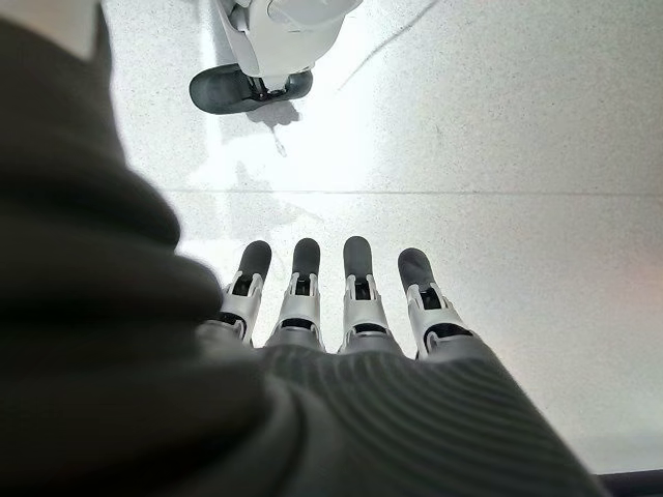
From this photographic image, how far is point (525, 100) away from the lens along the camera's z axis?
503mm

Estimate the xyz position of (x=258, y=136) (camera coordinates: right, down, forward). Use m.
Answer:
(-0.077, -0.194, 0.514)

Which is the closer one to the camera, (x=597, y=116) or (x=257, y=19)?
(x=257, y=19)

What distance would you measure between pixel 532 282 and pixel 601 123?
306 millimetres

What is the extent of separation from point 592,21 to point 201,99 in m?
0.618

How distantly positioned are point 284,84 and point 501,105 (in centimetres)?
36.2

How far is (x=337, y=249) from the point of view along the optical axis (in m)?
0.601

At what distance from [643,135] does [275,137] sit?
0.642 m

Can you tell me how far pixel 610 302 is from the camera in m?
0.646

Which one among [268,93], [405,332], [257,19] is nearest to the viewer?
[257,19]

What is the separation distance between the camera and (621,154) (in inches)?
20.87

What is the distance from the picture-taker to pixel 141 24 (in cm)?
44.5

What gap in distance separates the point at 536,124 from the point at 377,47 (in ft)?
0.982

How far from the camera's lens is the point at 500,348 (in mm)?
695

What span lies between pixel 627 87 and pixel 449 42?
0.316 metres

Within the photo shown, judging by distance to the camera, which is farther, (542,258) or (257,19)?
(542,258)

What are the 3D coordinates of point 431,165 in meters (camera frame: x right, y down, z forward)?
(0.224, -0.153, 0.543)

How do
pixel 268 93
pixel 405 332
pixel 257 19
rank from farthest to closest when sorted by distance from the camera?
pixel 405 332 → pixel 268 93 → pixel 257 19

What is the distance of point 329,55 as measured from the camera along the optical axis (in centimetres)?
47.7

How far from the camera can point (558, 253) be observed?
603 mm

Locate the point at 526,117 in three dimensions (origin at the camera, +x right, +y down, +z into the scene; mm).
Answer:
(372, -225, 512)

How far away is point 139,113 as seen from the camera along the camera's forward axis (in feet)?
1.596
